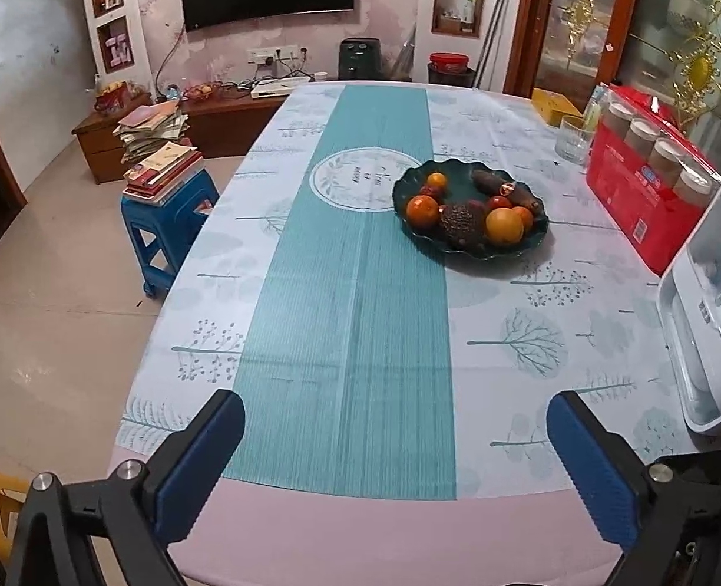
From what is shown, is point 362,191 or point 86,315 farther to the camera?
point 86,315

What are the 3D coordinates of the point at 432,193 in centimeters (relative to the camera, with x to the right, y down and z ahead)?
(10.7, -15.1, 52.7)

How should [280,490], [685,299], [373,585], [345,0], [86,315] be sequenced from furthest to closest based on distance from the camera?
[345,0] → [86,315] → [685,299] → [280,490] → [373,585]

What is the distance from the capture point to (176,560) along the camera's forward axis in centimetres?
24.0

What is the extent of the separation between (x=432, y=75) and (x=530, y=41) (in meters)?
0.573

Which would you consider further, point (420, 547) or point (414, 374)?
point (414, 374)

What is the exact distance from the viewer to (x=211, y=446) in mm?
92

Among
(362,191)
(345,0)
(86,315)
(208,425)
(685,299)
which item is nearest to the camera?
(208,425)

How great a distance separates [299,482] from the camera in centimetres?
30.1

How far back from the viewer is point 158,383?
0.362m

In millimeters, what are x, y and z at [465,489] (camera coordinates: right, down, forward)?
(93, 182, 291)

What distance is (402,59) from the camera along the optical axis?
6.142 ft

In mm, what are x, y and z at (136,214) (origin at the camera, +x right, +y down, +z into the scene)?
(-772, -263, 1054)

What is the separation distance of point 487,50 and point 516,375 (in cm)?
190.0

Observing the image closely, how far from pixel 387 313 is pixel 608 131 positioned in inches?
20.26

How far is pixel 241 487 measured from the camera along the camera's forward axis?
29.5 centimetres

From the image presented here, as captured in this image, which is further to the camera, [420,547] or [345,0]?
[345,0]

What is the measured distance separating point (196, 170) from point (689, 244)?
1.329m

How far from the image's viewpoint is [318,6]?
5.250 feet

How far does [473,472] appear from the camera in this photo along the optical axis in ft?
0.986

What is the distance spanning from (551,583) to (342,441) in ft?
0.827

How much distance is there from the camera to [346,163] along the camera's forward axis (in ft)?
2.077

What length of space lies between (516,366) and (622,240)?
0.356m
